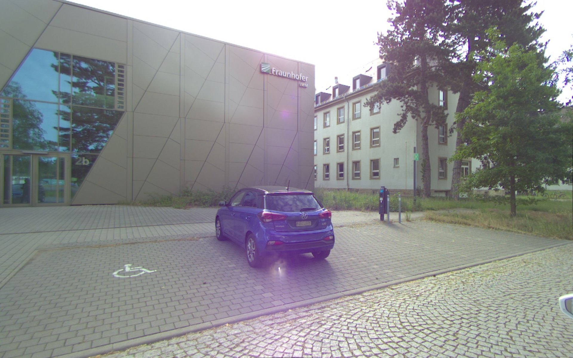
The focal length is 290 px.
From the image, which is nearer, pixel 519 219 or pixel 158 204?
pixel 519 219

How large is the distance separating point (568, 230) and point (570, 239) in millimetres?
996

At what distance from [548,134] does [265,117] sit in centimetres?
1488

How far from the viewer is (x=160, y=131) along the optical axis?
55.5ft

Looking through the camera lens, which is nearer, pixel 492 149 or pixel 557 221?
pixel 557 221

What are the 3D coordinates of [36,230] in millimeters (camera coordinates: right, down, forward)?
(-7099, 1323, 8265)

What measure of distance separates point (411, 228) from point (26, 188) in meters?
20.4

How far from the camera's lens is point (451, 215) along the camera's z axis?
12.3 m

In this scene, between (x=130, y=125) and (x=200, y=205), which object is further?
(x=130, y=125)

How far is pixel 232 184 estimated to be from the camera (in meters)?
18.1

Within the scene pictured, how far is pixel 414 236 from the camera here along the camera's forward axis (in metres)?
8.70

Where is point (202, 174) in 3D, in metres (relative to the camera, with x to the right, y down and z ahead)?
(-5.33, -0.39, 18.09)

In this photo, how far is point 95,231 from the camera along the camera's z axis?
827 centimetres

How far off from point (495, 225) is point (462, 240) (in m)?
3.83

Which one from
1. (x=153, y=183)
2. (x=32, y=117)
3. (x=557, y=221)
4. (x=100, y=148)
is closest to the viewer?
(x=557, y=221)

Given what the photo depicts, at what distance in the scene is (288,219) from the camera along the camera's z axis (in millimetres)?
5539

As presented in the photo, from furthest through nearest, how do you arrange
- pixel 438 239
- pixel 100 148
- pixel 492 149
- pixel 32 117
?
pixel 32 117, pixel 100 148, pixel 492 149, pixel 438 239

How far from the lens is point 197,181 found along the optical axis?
1796 centimetres

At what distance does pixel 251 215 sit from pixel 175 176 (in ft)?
42.9

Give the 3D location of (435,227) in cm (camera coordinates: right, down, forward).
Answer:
(516, 157, 1034)

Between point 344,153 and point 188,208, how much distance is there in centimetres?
2626

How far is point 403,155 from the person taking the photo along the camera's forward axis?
29.2 m

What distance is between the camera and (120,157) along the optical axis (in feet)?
52.1
